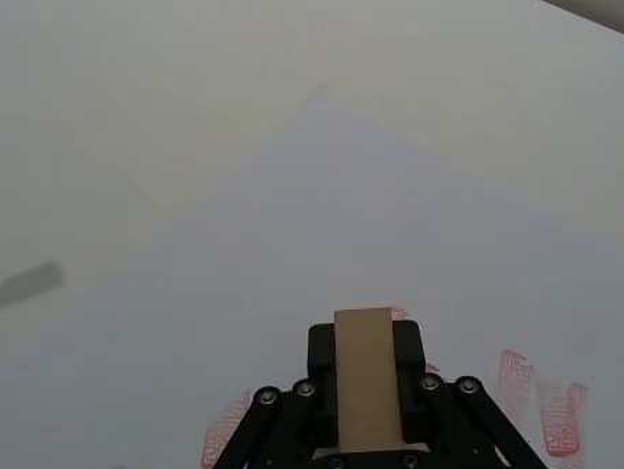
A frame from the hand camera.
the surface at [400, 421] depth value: 14.8 centimeters
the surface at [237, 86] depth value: 27.9 centimeters
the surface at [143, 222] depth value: 23.6 centimeters
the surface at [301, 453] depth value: 13.4 centimeters
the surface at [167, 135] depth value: 26.1 centimeters
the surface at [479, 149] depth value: 26.0 centimeters
